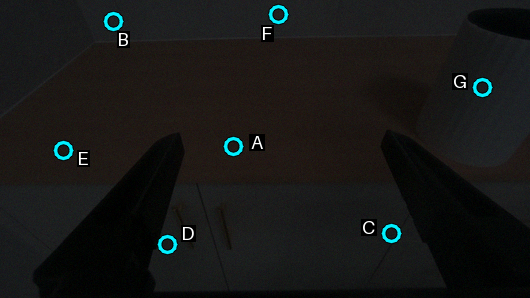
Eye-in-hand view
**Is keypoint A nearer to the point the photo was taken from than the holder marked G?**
No

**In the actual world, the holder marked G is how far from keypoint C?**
327mm

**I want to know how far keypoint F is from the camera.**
793mm

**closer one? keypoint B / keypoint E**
Keypoint E

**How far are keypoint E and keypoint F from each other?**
661mm

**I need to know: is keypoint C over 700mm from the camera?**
No

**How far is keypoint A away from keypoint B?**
662mm

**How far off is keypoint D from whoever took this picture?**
582mm

